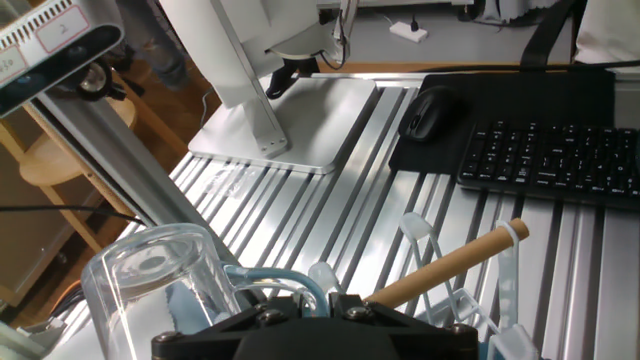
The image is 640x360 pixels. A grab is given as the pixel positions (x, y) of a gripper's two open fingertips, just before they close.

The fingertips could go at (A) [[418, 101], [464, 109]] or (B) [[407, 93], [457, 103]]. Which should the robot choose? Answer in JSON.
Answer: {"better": "A", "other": "finger_hits_object"}

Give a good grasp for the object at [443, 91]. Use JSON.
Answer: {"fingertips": [[398, 117], [454, 129]]}

